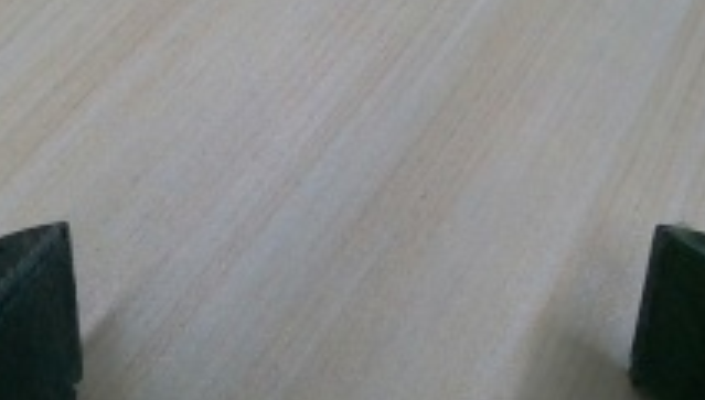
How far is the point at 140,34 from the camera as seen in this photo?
0.132m

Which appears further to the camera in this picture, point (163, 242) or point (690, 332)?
point (163, 242)

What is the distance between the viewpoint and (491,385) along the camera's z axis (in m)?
0.104

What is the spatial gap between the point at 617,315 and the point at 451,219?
2.9cm

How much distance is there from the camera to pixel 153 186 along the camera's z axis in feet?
0.382

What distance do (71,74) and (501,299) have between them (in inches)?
3.30

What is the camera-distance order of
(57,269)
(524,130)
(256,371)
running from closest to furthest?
(57,269) → (256,371) → (524,130)

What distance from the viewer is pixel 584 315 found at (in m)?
0.111

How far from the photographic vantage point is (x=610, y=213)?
0.394ft

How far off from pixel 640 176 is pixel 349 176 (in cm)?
4.9

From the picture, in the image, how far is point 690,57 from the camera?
0.138m

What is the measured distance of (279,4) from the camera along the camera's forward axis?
0.138 m

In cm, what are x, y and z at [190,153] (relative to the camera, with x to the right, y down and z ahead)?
(-2.8, -0.8, 12.0)

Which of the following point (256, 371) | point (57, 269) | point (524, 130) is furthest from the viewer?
point (524, 130)

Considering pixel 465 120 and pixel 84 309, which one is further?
pixel 465 120

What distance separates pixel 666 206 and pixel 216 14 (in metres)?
0.086

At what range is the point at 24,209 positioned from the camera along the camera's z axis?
4.42 inches

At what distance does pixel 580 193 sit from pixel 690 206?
18 millimetres

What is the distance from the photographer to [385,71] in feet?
0.432

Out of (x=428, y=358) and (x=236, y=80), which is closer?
(x=428, y=358)

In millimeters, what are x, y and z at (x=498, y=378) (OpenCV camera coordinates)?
(21, 26, 105)

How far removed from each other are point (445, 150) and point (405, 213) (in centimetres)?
1.4

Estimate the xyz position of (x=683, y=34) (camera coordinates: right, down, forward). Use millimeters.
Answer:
(62, -31, 140)
